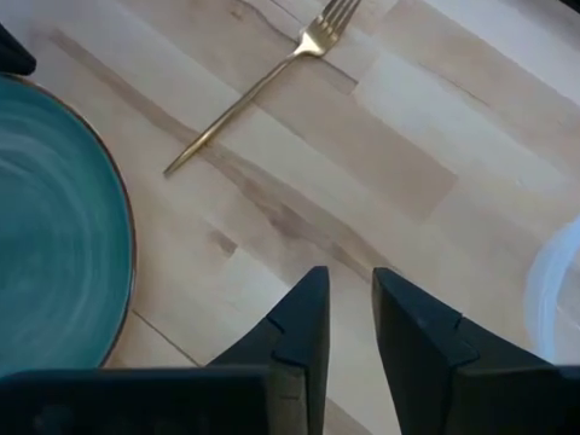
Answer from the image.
Tell me how far into the scene the gold fork near 317,41 sits, measured from the camera. A rough figure will do. Answer: ~28 cm
Distance of the gold fork near 317,41 relative to the point at 245,96? A rough figure will do. Answer: ~6 cm
How far apart, point to point, are the point at 330,413 and the point at 174,213? A rough figure will do. Answer: ~18 cm
How far away does the point at 181,86 sit from the point where this was shot? A rough figure will do. Answer: ~30 cm
